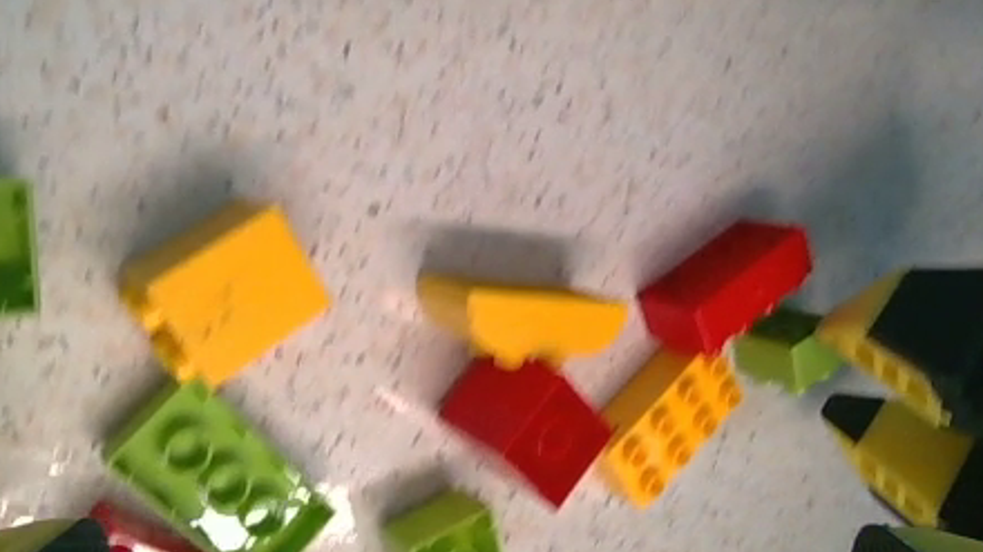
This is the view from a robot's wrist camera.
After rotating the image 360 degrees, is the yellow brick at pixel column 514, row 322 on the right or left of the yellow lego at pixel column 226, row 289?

right

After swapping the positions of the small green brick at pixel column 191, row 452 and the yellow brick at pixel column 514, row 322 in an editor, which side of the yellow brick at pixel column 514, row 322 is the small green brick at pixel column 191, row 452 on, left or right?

right

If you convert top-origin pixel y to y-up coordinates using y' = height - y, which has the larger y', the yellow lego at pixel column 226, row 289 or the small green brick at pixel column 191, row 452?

the yellow lego

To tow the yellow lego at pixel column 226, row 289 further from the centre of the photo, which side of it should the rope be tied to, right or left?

left

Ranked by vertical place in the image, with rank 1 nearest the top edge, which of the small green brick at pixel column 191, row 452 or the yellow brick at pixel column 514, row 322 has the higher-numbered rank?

the small green brick

